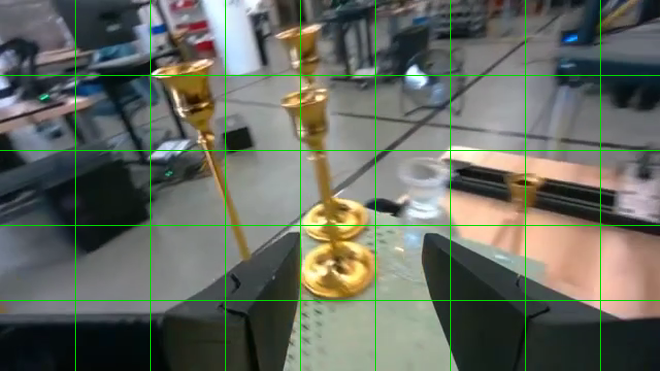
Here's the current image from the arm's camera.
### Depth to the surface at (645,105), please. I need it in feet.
It's 9.1 feet away.

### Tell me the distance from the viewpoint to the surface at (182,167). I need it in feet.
It's about 9.7 feet away.

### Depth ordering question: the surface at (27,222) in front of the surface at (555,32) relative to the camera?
Yes

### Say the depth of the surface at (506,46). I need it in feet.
16.0 feet.

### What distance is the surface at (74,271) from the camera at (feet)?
6.5 feet.

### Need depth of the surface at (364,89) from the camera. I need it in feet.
Roughly 13.9 feet from the viewpoint.

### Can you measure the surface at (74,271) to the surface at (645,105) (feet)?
I'd say 14.4 feet.

